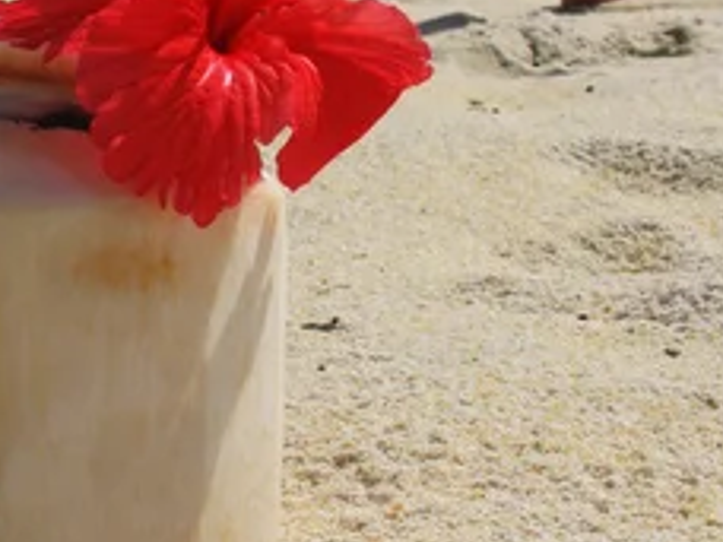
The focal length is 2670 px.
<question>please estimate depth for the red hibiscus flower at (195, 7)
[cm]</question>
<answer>Somewhere near 60.0 centimetres.</answer>
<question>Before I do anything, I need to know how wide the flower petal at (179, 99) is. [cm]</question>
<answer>The flower petal at (179, 99): about 5.1 centimetres.</answer>
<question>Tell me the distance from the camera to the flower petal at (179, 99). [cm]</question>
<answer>58.8 centimetres from the camera.</answer>
